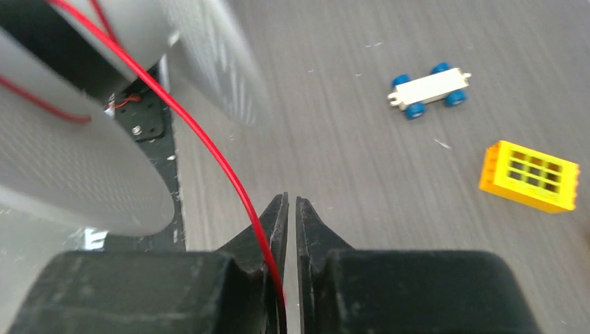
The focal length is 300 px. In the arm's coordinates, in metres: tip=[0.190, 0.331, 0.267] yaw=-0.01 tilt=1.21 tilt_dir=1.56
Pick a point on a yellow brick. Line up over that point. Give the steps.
Yellow brick: at (527, 177)
Going straight down, the gripper lands at: (293, 243)
Error right in the image ≈ 0.297 m
Error up in the image ≈ 0.079 m
Image right, in the arm's axes = (cos(yaw), sin(yaw)) = (cos(-0.01), sin(-0.01)) = (1.000, -0.010)
Image up, in the arm's axes = (-sin(yaw), cos(yaw)) = (0.010, 1.000)
Move = error right × image right + error up × image up = 0.297 × (1.000, -0.010) + 0.079 × (0.010, 1.000) = (0.298, 0.076) m
Goal = tip + move = (0.190, 0.331) + (0.298, 0.076) = (0.488, 0.407) m
Length of the move = √(0.298² + 0.076²) = 0.308 m
Lined up already (within 0.02 m)? 0.308 ≥ 0.02, so no
